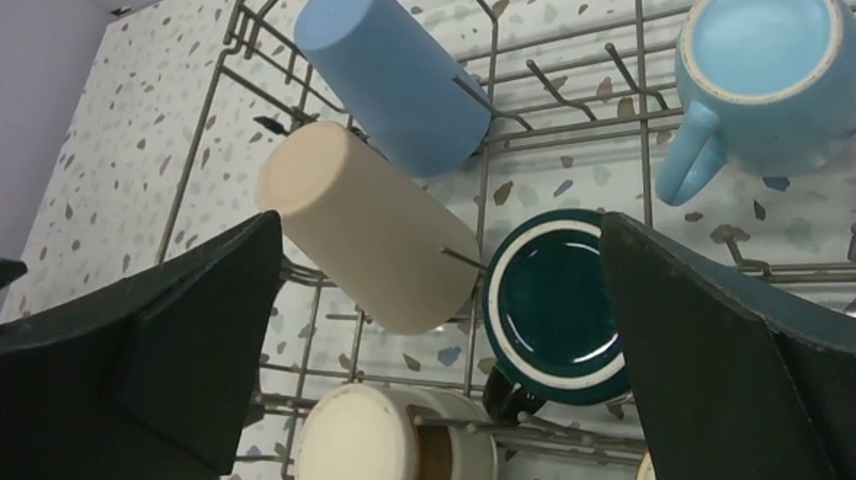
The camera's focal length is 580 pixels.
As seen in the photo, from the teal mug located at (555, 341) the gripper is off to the left.
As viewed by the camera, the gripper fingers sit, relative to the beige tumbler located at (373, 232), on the right.
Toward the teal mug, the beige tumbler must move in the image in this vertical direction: down.
